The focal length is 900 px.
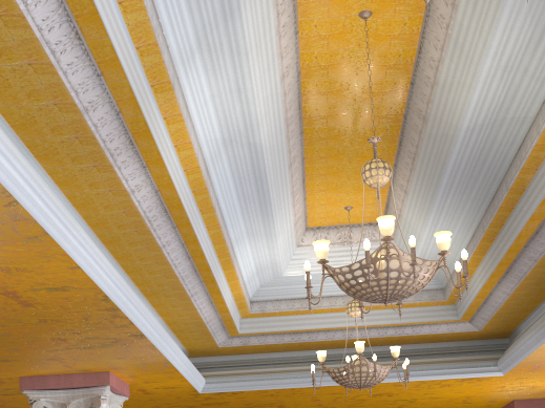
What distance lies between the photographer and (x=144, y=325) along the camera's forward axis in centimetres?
801

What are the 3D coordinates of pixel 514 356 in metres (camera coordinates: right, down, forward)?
(2.91, 1.83, 10.79)

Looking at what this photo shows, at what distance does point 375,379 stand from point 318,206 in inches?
84.0

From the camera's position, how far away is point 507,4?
18.8 feet

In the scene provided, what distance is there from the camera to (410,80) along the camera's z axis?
7610 millimetres

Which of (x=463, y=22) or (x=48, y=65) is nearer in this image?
(x=48, y=65)

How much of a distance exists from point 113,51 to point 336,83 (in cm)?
306

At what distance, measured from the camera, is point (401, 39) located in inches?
276

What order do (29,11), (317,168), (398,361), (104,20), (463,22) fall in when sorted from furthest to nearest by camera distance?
(398,361) → (317,168) → (463,22) → (104,20) → (29,11)

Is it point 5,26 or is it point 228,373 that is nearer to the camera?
point 5,26

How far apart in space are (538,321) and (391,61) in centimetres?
408

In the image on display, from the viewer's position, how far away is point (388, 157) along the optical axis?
357 inches

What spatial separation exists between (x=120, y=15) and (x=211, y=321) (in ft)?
19.9

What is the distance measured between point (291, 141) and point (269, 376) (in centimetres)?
451

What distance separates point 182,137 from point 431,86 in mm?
2144

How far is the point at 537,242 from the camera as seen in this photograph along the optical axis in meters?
8.27

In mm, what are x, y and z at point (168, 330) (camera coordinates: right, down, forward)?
(-1241, 1508, 10627)

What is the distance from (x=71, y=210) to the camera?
6.64 m

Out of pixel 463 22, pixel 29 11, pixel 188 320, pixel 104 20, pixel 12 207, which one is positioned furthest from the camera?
pixel 188 320

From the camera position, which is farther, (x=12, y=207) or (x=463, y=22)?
(x=463, y=22)

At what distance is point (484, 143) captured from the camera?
24.9ft

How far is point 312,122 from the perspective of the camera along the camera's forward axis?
27.0ft

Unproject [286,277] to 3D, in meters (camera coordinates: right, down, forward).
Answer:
(0.17, 0.91, 11.13)
